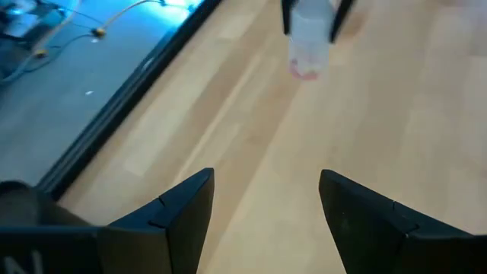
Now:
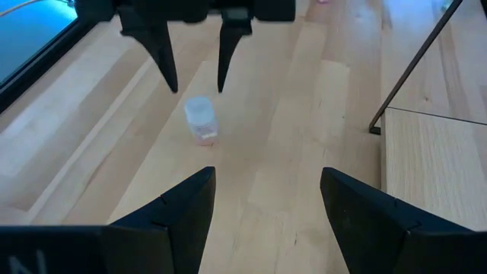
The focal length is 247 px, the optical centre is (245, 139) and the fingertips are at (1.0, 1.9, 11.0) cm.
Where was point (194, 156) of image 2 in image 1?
[311, 171]
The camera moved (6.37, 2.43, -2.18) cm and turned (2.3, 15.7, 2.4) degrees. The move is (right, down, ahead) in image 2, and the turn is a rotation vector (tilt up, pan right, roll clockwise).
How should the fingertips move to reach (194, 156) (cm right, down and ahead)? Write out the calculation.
Match in image 1: (311, 171)
Lens distortion: small
Corrected for the turn = (311, 171) rotated by (-2.3, -15.7, -2.4) degrees = (243, 179)
Disparity in x = 243 − 194 = 49 px
Pixels from centre = 243 − 245 = -2 px
Depth = (focal length × move right − pixels from centre × move ahead) / disparity = (247 × 6.37 − (-2) × (-2.18)) / 49 = (1573.39 − 4.36) / 49 = 1569.03 / 49 = 32.0 cm
Right of the camera = (x − centre x) × depth / focal length = (194 − 245) × 32.0 / 247 = -6.6 cm
Down from the camera = (y − centre y) × depth / focal length = (156 − 139) × 32.0 / 247 = 2.2 cm
From the fingertips = (right, down, depth) − fingertips = (-6.6, 2.2, 32.0) − (1.0, 1.9, 11.0) = (-7.6, 0.3, 21.0) cm
Between the fingers? no
